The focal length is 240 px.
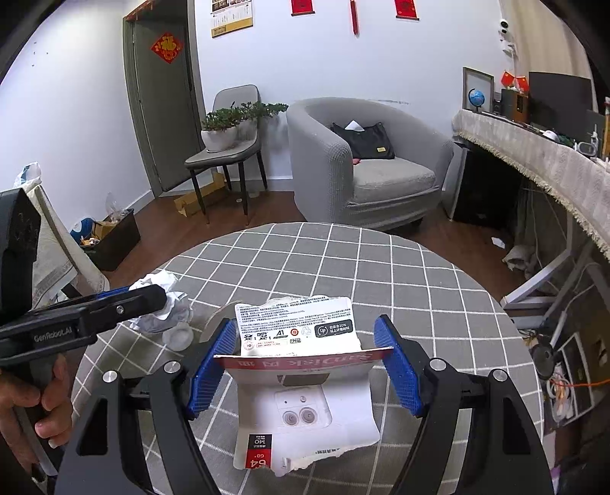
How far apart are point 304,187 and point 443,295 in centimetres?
90.0

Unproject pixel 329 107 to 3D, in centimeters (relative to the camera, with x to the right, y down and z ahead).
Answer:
(13.8, -81.8, 109.4)

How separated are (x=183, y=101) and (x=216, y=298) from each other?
265.7 centimetres

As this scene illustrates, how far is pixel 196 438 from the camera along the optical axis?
123 mm

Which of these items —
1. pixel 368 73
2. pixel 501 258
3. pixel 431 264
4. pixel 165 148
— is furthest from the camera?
pixel 165 148

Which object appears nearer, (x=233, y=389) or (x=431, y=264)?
(x=233, y=389)

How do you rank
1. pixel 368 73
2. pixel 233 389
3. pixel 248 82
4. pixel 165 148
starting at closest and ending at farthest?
1. pixel 233 389
2. pixel 368 73
3. pixel 248 82
4. pixel 165 148

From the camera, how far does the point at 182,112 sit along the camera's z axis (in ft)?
6.27

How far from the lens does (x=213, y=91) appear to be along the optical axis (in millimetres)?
1284

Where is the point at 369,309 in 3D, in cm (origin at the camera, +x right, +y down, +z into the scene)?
(6.2, 5.0, 21.3)

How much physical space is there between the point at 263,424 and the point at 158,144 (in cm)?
257.4

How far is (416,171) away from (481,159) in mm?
520

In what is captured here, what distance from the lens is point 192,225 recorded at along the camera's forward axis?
1.45 meters

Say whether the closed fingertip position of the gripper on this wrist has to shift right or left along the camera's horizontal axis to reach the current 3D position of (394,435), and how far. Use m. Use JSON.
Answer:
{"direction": "right", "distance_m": 0.063}

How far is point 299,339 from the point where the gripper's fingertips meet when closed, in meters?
0.02

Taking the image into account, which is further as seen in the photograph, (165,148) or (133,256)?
(165,148)

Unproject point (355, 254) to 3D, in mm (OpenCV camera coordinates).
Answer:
(61, -2, 275)

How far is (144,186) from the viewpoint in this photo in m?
1.86

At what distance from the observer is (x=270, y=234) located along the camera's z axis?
0.32 m

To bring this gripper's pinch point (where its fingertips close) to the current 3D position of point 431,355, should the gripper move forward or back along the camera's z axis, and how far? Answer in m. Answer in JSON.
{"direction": "forward", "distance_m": 0.037}

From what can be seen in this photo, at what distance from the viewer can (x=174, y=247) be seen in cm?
126.1

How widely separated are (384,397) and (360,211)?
0.80m

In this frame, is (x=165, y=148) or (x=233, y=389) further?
(x=165, y=148)

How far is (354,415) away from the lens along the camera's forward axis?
105 mm

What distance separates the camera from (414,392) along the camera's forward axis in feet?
0.21

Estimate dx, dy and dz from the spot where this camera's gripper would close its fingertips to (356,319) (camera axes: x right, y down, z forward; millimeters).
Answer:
(47, 21, 77)

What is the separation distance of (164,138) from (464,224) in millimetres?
2730
